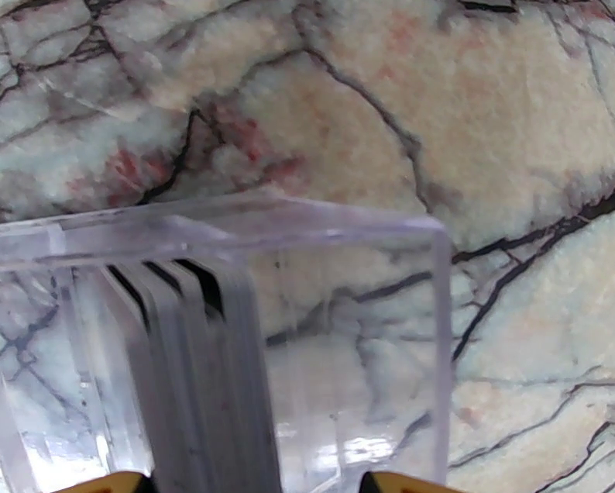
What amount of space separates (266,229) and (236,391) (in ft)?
0.218

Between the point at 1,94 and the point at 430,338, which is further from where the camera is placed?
the point at 430,338

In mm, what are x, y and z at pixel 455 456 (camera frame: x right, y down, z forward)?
(53, 74, 166)

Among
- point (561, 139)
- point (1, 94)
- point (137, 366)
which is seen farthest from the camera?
point (561, 139)

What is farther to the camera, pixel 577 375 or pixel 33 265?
pixel 577 375

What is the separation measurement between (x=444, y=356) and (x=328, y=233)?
0.055 metres

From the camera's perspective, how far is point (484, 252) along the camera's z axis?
15.3 cm

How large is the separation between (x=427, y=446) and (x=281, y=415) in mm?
52

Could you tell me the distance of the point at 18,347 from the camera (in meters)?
0.138

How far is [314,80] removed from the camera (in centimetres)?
13.7

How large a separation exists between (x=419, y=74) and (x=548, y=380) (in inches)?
4.48

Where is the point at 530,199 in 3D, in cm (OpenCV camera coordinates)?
(7.0, -1.3, 15.2)

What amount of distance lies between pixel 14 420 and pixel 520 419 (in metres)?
0.172

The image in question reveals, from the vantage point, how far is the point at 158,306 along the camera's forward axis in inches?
2.85

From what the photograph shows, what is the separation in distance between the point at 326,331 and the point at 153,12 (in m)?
0.102

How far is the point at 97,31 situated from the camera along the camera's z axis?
0.126m

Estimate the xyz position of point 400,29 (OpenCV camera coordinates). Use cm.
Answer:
(2.8, -6.1, 13.7)

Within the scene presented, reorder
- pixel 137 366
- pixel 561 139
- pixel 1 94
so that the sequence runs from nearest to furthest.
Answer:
pixel 137 366
pixel 1 94
pixel 561 139

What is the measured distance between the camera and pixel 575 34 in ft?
0.477

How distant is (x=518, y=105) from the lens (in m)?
0.146

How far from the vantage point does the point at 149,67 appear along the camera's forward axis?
0.130m

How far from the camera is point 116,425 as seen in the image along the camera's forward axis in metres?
0.147

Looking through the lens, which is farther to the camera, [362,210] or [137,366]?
[362,210]
